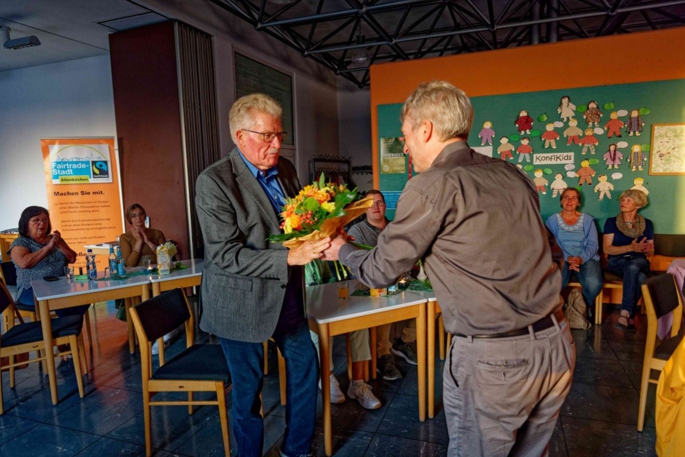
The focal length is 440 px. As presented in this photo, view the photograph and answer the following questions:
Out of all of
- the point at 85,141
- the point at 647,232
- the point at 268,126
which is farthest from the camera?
the point at 85,141

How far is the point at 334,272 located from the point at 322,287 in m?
0.36

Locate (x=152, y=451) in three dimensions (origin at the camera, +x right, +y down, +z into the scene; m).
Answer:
(-1.14, 1.34, 2.63)

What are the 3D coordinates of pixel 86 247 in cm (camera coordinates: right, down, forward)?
(-381, 28, 652)

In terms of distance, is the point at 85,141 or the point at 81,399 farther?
the point at 85,141

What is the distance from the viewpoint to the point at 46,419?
9.96ft

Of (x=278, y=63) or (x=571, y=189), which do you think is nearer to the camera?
(x=571, y=189)

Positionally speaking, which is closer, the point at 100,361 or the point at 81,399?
the point at 81,399

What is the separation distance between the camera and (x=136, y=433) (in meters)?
2.82

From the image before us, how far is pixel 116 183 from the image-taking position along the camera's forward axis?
660cm

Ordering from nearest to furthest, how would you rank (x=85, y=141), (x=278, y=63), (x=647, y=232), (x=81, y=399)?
(x=81, y=399)
(x=647, y=232)
(x=85, y=141)
(x=278, y=63)

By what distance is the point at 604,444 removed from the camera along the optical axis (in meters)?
2.58

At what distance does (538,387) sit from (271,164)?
4.80 ft

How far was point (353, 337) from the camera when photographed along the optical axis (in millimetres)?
3152

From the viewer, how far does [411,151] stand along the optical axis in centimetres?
156

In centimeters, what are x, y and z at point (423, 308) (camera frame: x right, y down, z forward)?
(51, 50, 275)

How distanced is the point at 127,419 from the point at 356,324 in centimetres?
177

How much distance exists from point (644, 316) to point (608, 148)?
2.02 meters

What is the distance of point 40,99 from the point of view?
25.1ft

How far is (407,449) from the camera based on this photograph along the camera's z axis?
2.57 meters

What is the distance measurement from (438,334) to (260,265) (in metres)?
2.88

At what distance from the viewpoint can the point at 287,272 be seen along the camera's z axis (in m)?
1.99

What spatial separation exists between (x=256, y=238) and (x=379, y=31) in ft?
18.2
